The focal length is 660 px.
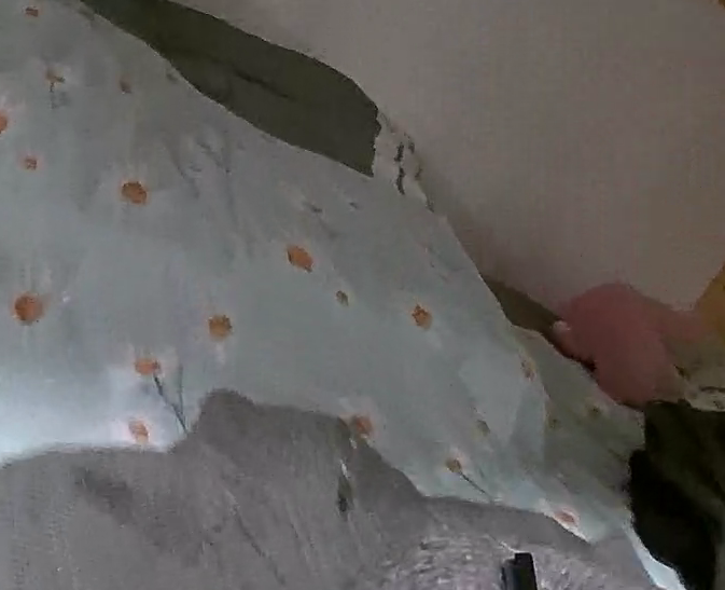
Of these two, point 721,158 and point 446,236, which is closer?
point 446,236

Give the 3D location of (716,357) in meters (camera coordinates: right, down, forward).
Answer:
(0.717, 0.109, 1.208)

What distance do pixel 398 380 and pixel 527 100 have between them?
0.940 meters

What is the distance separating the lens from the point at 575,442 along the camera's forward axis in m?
0.764

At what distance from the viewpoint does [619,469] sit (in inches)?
30.08

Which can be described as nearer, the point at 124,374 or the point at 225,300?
the point at 124,374

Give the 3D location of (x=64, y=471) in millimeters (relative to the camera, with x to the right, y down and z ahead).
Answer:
(-144, 75, 282)

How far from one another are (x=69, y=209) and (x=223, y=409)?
0.643 feet

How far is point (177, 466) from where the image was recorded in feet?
1.072

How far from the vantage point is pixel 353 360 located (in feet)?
1.828

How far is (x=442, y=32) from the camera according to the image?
1.230 m

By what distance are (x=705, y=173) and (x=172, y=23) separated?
4.146 feet

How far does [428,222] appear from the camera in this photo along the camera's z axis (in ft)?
2.702

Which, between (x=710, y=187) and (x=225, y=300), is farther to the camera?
(x=710, y=187)

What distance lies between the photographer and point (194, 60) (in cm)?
79.9

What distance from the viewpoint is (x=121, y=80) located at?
569 millimetres

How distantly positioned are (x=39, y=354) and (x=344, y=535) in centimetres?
21.8

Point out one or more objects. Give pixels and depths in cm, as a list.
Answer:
- grey knitted sweater (237,536): 31.3 cm
- wall (496,62): 127.5 cm
